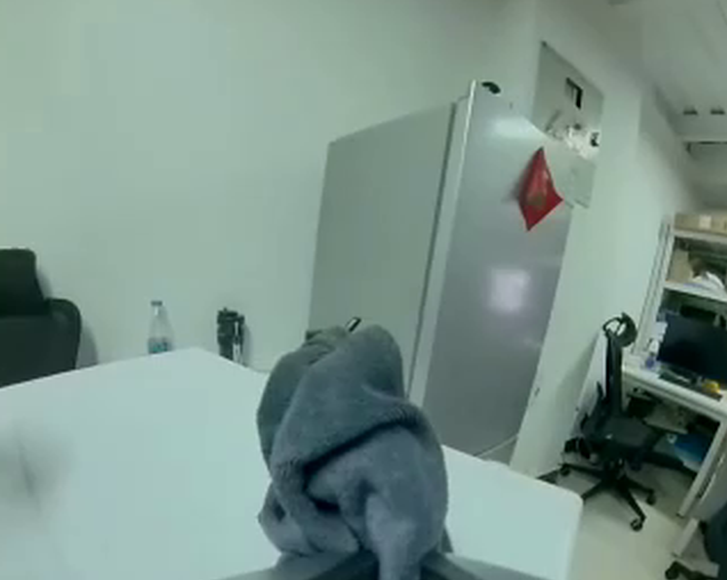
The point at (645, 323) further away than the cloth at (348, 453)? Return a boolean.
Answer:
True
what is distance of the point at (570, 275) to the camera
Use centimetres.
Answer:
144.1 centimetres.
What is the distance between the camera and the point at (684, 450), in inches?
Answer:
67.4 inches.
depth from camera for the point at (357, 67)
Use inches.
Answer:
46.5 inches.
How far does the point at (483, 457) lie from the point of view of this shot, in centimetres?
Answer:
85.9 centimetres.
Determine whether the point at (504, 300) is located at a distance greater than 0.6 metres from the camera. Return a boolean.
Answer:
True
